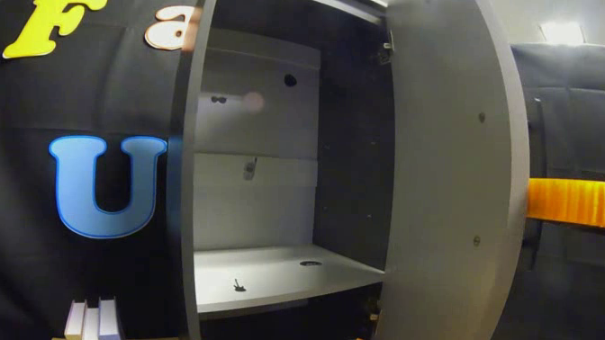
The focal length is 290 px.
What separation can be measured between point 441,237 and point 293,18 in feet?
1.86

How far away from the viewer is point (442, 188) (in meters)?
0.40

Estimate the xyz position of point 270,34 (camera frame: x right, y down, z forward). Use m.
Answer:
(-0.072, -0.399, 0.664)

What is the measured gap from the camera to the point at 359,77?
0.60 m

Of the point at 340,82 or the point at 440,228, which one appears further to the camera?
the point at 340,82

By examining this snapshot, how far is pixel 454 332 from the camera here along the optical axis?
32.0 cm

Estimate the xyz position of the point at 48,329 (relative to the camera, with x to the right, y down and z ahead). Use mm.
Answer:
(-704, 469, 434)

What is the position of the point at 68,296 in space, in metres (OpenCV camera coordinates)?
(-0.607, 0.348, 0.493)

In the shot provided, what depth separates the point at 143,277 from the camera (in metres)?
0.62

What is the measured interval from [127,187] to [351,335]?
671mm

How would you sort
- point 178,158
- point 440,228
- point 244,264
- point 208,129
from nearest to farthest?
point 178,158 < point 440,228 < point 244,264 < point 208,129

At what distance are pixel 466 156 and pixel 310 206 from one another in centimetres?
42.3

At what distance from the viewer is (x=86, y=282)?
20.89 inches

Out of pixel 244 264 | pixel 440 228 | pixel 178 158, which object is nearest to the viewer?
pixel 178 158

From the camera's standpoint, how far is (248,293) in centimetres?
35.6

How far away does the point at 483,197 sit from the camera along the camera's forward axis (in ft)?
1.09

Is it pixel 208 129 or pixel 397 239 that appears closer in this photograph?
pixel 397 239

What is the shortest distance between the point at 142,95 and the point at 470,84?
2.449 feet

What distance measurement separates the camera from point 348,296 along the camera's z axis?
553 mm

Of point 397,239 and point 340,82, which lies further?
point 340,82

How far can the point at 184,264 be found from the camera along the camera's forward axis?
28.2 centimetres

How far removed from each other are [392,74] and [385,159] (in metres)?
0.18

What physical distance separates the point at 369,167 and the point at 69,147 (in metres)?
0.70
